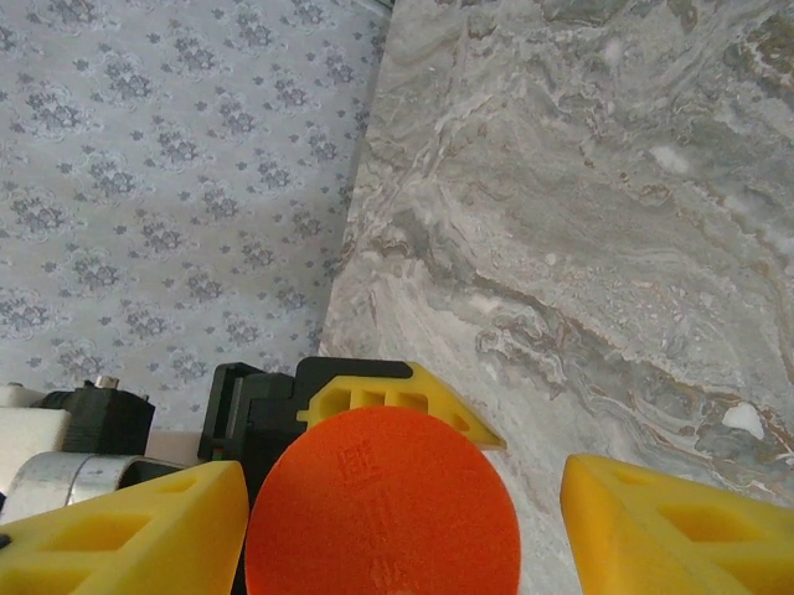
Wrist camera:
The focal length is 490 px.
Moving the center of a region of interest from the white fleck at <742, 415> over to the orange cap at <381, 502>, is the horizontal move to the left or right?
left

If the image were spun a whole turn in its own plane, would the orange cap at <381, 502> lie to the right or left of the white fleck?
left

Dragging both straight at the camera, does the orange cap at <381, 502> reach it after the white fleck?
no

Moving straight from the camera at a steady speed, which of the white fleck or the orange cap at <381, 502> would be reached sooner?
the orange cap

